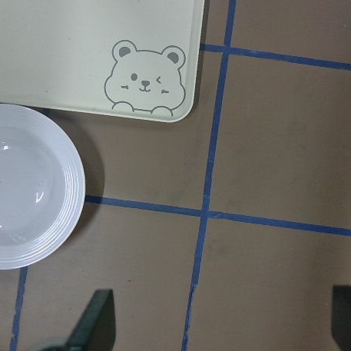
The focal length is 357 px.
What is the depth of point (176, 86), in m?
0.512
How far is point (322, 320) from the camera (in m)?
0.521
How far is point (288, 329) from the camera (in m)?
0.520
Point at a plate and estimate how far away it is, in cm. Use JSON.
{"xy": [4, 185], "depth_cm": 50.6}
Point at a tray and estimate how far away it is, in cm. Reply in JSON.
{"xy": [39, 44], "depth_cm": 50.8}
